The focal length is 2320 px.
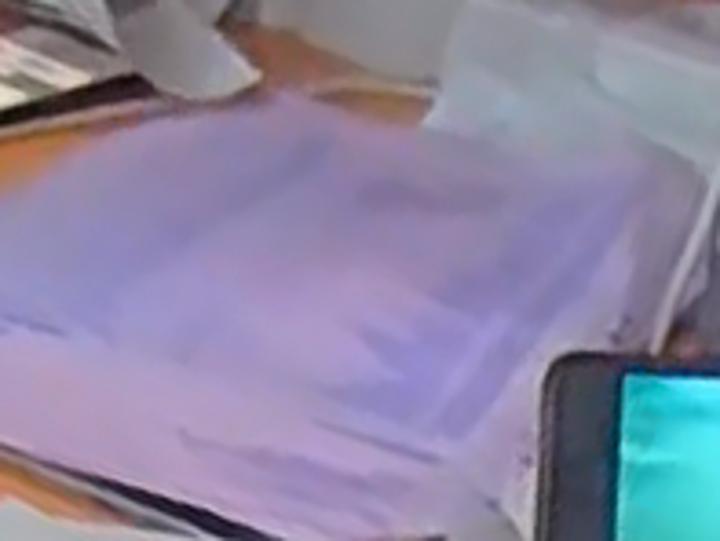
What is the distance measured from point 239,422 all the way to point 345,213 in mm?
142

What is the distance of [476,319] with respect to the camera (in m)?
0.746

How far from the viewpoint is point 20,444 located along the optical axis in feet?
2.252

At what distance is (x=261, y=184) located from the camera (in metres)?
0.829

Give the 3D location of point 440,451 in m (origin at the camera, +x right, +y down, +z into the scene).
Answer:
(0.024, 0.053, 0.681)

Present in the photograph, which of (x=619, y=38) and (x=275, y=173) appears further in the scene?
(x=619, y=38)

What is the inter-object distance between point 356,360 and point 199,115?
0.197 metres

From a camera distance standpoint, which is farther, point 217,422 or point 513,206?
point 513,206

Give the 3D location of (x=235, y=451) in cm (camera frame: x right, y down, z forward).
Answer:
(-3.6, 5.3, 68.3)

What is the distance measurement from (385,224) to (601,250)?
75mm

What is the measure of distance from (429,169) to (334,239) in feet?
0.281

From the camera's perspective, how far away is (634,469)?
60.9cm

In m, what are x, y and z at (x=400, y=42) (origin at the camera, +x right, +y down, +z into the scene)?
(0.018, -0.100, 1.012)

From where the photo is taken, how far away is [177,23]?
3.055 ft

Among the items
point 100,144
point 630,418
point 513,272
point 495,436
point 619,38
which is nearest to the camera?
point 630,418

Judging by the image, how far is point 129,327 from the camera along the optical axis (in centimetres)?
72.9

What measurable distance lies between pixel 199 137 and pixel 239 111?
3.2 cm

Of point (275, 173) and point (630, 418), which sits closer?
point (630, 418)

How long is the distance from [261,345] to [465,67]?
259 mm

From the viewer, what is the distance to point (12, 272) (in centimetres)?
75.8

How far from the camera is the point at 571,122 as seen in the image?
91.8cm

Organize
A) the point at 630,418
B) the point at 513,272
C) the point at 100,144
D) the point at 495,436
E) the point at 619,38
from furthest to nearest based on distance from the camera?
the point at 619,38
the point at 100,144
the point at 513,272
the point at 495,436
the point at 630,418

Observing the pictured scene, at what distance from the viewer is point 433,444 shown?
684 millimetres
